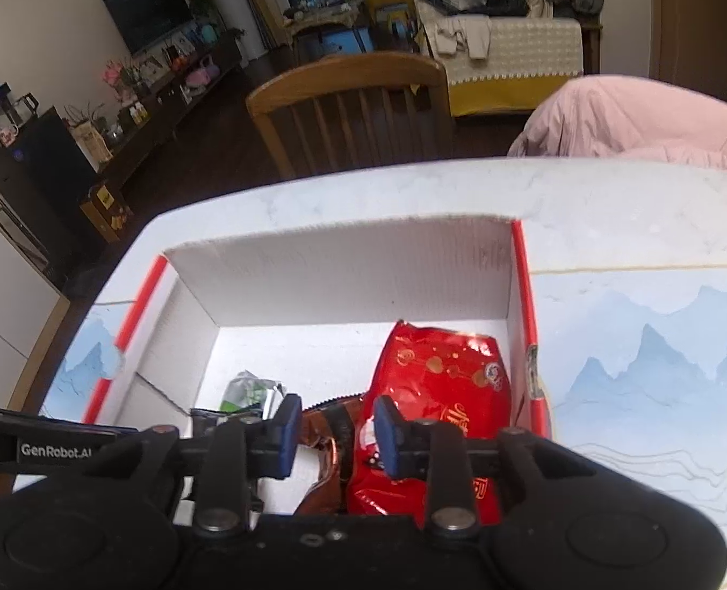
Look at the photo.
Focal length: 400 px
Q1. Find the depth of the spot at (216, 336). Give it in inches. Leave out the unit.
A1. 14.7

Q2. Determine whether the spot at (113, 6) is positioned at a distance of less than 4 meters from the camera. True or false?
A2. true

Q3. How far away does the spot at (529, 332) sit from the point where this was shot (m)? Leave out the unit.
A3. 0.189

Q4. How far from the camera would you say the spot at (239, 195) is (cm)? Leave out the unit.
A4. 53.6

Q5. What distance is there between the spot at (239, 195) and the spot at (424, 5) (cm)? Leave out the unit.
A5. 215.5

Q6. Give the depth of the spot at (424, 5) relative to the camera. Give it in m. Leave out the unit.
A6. 1.896

